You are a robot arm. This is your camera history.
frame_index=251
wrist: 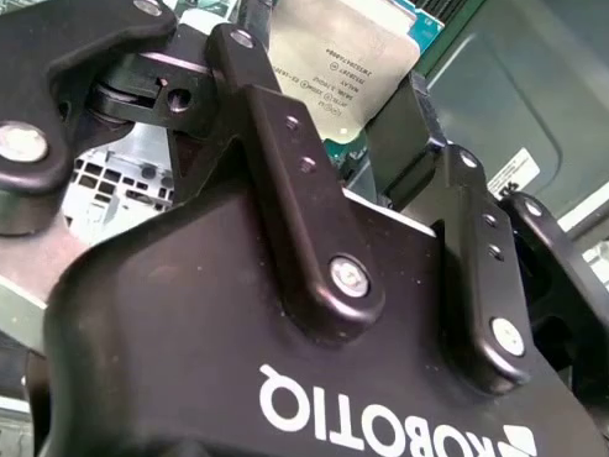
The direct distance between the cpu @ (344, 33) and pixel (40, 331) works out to 0.101 metres.
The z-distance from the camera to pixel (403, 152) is 0.127 metres.
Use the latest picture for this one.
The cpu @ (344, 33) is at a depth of 0.126 metres.
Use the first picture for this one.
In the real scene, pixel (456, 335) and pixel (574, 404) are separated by 0.024 metres, point to point.
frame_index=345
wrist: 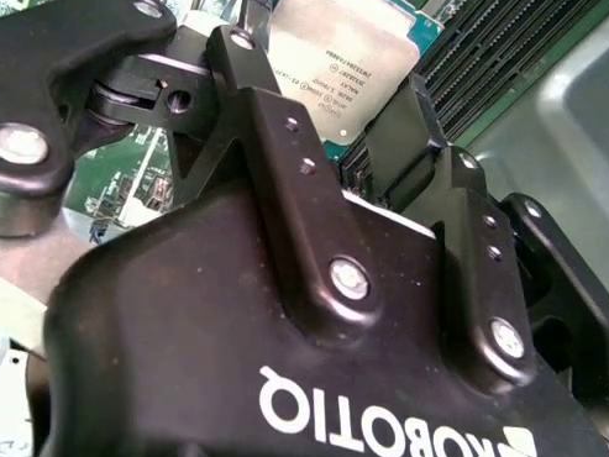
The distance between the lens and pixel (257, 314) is 0.059 metres.
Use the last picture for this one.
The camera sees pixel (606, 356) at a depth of 0.087 metres.
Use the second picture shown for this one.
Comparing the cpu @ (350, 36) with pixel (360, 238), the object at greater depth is the cpu @ (350, 36).
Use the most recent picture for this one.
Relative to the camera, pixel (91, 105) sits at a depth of 0.093 metres.
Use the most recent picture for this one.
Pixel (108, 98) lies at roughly 0.093 metres from the camera.
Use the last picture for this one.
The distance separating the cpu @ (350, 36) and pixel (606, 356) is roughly 0.091 metres.
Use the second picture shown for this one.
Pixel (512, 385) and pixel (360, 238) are 0.028 metres apart.
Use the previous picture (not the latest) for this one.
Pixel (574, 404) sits 0.079 metres from the camera.
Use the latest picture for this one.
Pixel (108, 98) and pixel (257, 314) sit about 0.059 metres from each other.
